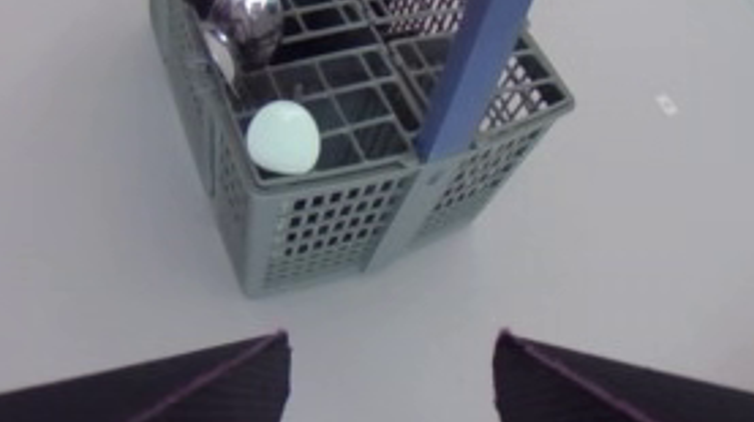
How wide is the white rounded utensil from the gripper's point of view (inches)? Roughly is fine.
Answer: 1
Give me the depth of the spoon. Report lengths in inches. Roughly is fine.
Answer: 8
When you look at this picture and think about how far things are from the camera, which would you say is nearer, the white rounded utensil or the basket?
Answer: white rounded utensil
